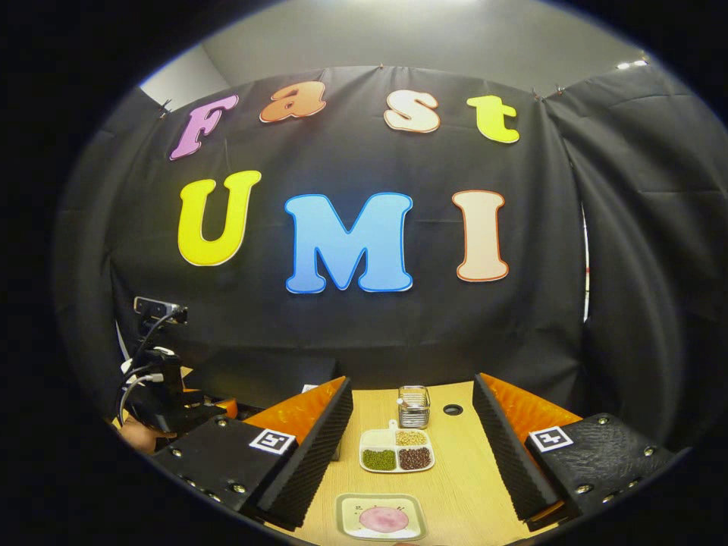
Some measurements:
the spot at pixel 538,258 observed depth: 58 centimeters
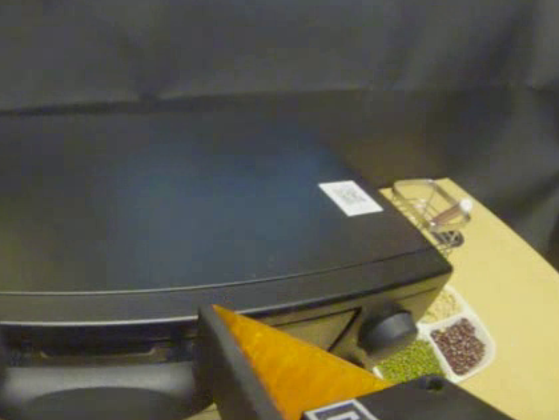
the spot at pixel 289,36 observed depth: 49 centimeters
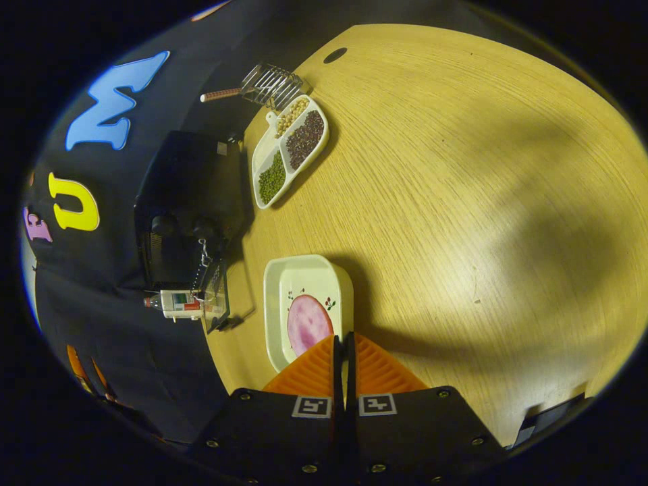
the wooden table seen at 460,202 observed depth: 12 centimeters
